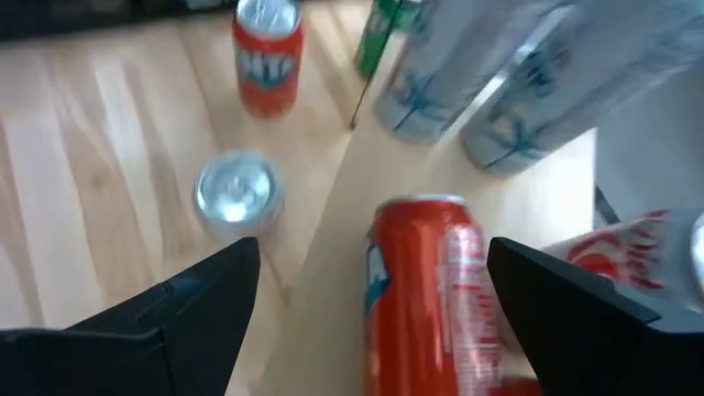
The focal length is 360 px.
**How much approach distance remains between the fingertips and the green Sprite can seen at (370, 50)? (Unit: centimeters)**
Still 35.2 cm.

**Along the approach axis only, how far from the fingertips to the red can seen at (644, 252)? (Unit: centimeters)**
Estimated 2.2 cm.

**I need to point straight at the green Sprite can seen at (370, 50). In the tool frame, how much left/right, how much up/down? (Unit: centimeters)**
Move 1.2 cm right and 6.6 cm up.

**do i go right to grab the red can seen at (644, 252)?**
Yes.

